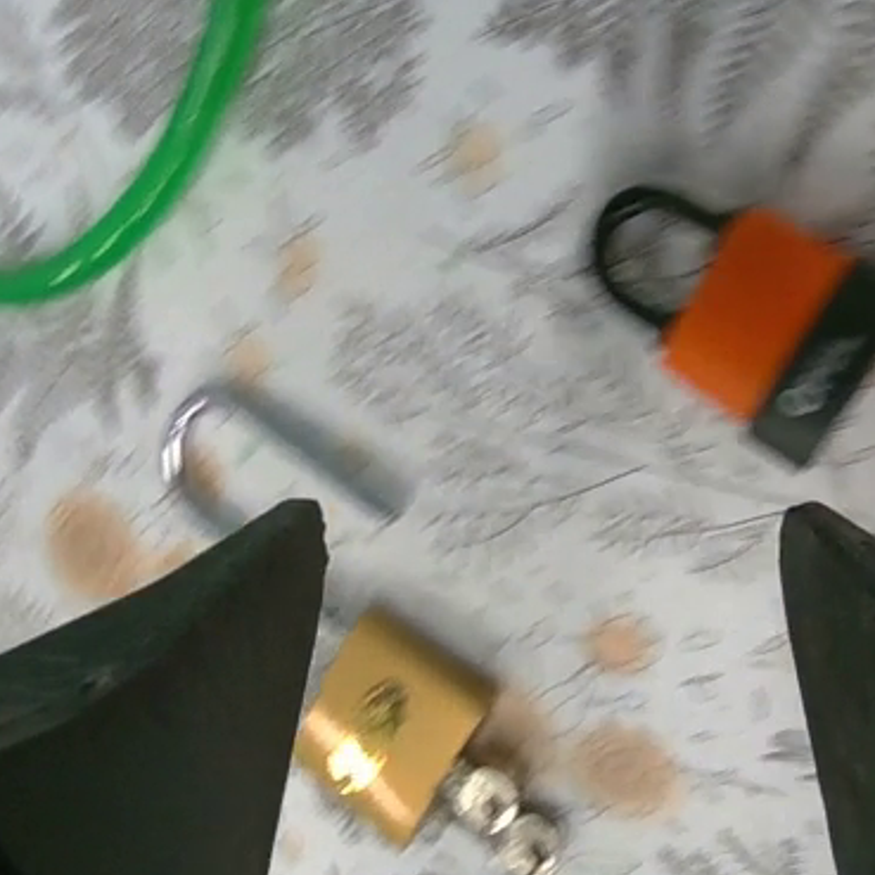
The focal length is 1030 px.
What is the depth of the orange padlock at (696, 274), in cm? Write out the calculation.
Physical size ≈ 7.1 cm
Edges: (601, 211), (860, 383)
Apparent size = √((860 - 601)² + (383 - 211)²) = 311 px
Depth = focal length · physical size / apparent size = 1030 · 7.1 / 311 = 23.5 cm
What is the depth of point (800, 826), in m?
0.27
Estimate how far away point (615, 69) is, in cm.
24.0
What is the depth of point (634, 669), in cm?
27.3
